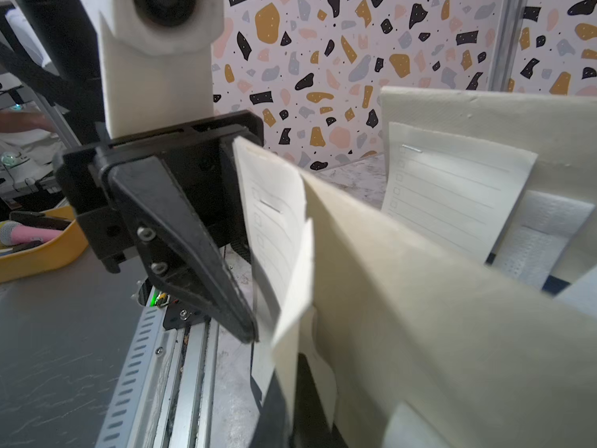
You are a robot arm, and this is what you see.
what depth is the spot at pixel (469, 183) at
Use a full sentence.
The spot at pixel (469, 183) appears at a camera distance of 14.8 centimetres.
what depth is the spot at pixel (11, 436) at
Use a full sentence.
The spot at pixel (11, 436) appears at a camera distance of 31.3 centimetres.
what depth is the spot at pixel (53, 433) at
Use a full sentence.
The spot at pixel (53, 433) appears at a camera distance of 30.6 centimetres.
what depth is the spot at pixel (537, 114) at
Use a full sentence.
The spot at pixel (537, 114) appears at a camera distance of 11.4 centimetres.
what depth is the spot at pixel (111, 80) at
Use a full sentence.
The spot at pixel (111, 80) appears at a camera distance of 10.7 centimetres.
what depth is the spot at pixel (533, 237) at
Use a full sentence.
The spot at pixel (533, 237) appears at a camera distance of 14.8 centimetres.
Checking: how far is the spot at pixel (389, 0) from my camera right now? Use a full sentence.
The distance from the camera to the spot at pixel (389, 0) is 56.6 centimetres.
